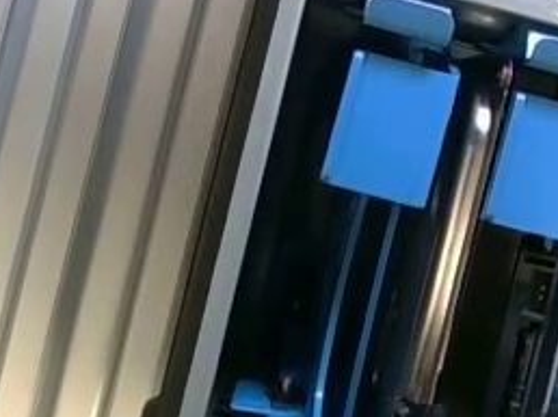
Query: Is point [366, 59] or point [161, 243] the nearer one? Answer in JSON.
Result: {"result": "point [366, 59]"}
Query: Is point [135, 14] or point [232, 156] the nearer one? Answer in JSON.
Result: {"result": "point [232, 156]"}
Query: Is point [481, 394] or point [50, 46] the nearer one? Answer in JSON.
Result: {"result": "point [481, 394]"}
